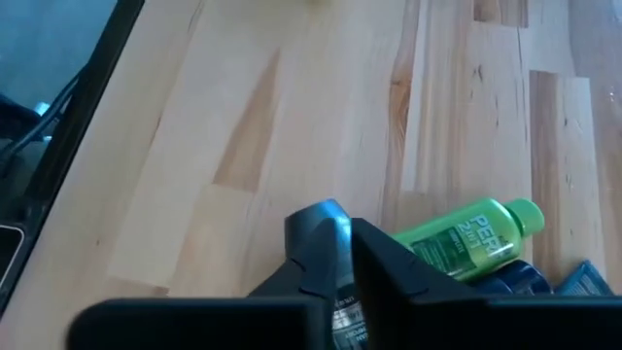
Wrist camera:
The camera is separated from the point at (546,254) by 19.4cm.
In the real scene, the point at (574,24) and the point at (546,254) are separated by 18.6cm, point to point.
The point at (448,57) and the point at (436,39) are 1.8cm apart.
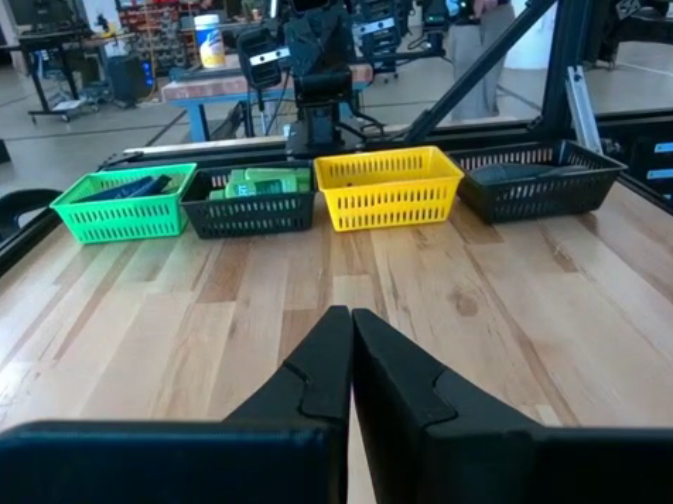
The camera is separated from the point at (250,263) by 47.3cm.
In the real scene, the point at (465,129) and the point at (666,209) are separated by 33.4cm, point to point.
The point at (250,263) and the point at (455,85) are 44.2cm apart.
